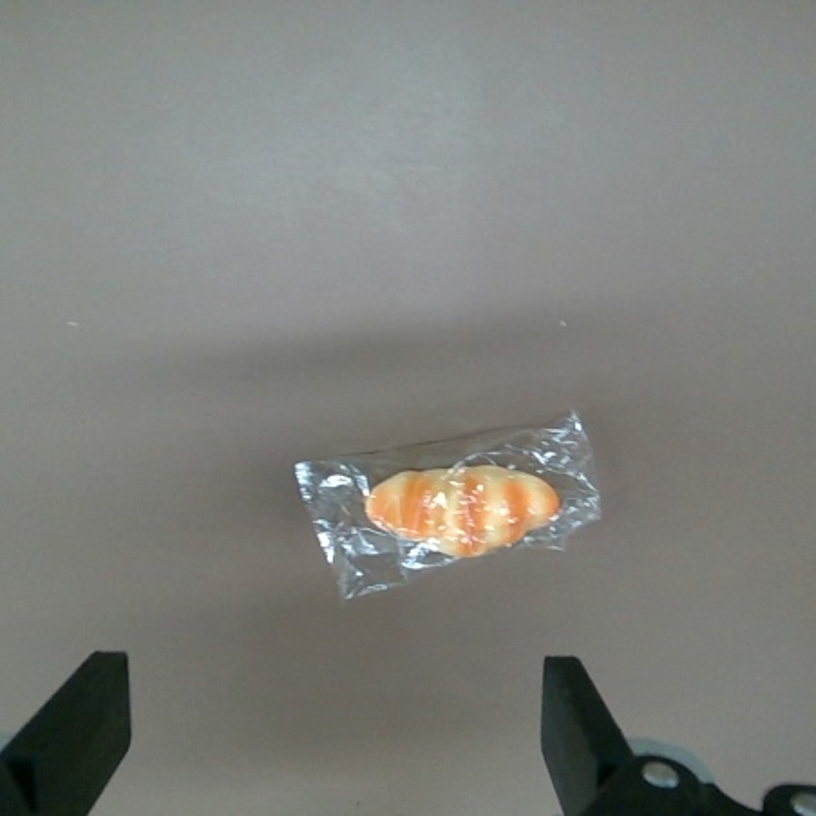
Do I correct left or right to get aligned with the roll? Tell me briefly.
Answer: Going by the photo, right.
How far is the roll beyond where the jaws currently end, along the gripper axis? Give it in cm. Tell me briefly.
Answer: Still 30 cm.
